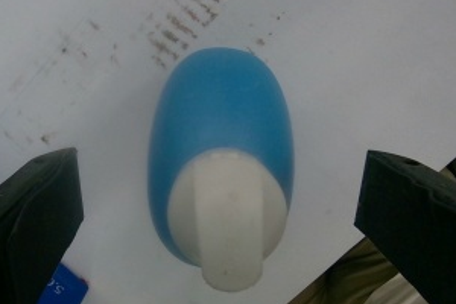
To grasp the white cap @ (x=227, y=210), the gripper must open about 3.2 cm.
The camera sees the white cap @ (x=227, y=210) at a depth of 8.3 cm.
The distance separating the white cap @ (x=227, y=210) and the bottle @ (x=219, y=163) is roughly 1.5 cm.
